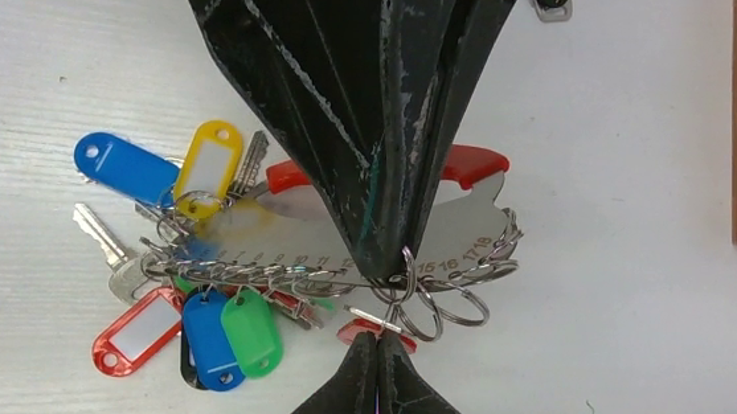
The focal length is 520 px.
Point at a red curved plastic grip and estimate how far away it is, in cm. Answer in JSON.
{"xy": [471, 163], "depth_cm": 18.4}
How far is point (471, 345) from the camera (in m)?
0.27
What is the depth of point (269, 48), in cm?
11.9
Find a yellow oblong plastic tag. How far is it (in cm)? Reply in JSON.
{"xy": [216, 150], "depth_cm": 24.0}
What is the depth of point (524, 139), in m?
0.28
